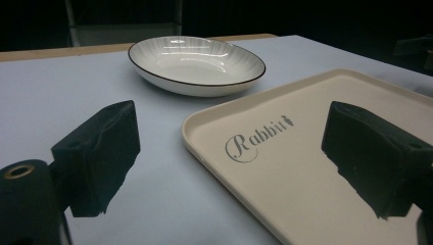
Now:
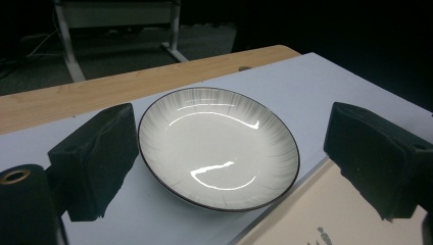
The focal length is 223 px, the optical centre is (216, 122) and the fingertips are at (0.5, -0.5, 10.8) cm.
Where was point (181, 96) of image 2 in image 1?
[168, 40]
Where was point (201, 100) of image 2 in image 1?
[187, 46]
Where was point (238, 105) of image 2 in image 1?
[221, 51]
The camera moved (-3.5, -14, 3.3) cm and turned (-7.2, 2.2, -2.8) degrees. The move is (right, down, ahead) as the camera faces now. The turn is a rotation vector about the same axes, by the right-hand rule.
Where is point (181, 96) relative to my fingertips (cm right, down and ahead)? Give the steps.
In image 1: (168, 40)
Lens distortion: small
Without the rotation = (168, 40) rotated by (7.2, -2.2, 2.8) degrees = (161, 3)
Shift in y = 3 - 96 = -93 px
Pixels from centre = 3 - 122 = -119 px
Depth = (focal length * move down - pixels from centre * move ahead) / shift = (223 * (-14) - (-119) * 3.3) / (-93) = (-3122 - (-392.7)) / (-93) = -2729.3 / (-93) = 29.3 cm
Right of the camera = (x - centre x) * depth / focal length = (181 - 216) * 29.3 / 223 = -4.6 cm
Down from the camera = (y - centre y) * depth / focal length = (96 - 122) * 29.3 / 223 = -3.4 cm
From the fingertips = (right, down, depth) - fingertips = (-4.6, -3.4, 29.3) - (0.5, -0.5, 10.8) = (-5.1, -2.9, 18.5) cm
Between the fingers? no
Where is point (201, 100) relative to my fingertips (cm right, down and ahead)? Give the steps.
In image 1: (187, 46)
Lens distortion: small
Without the rotation = (187, 46) rotated by (7.2, -2.2, 2.8) degrees = (181, 11)
Shift in y = 11 - 100 = -89 px
Pixels from centre = 11 - 122 = -111 px
Depth = (focal length * move down - pixels from centre * move ahead) / shift = (223 * (-14) - (-111) * 3.3) / (-89) = (-3122 - (-366.3)) / (-89) = -2755.7 / (-89) = 31.0 cm
Right of the camera = (x - centre x) * depth / focal length = (201 - 216) * 31.0 / 223 = -2.1 cm
Down from the camera = (y - centre y) * depth / focal length = (100 - 122) * 31.0 / 223 = -3.1 cm
From the fingertips = (right, down, depth) - fingertips = (-2.1, -3.1, 31.0) - (0.5, -0.5, 10.8) = (-2.6, -2.6, 20.2) cm
Between the fingers? no
